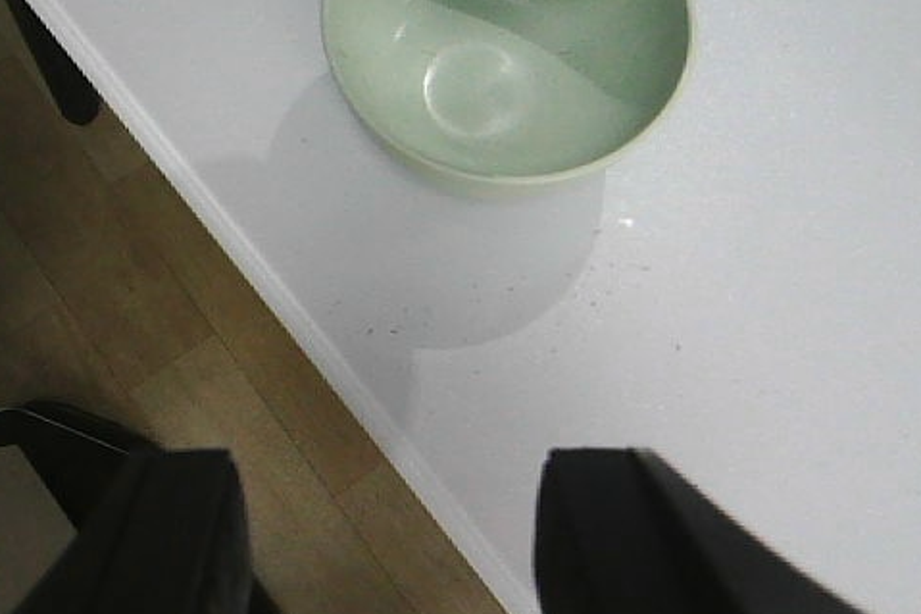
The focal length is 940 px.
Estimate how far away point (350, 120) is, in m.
0.396
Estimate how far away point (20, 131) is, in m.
1.273
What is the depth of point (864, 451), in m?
0.353
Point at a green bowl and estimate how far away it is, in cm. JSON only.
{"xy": [510, 29], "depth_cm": 39.0}
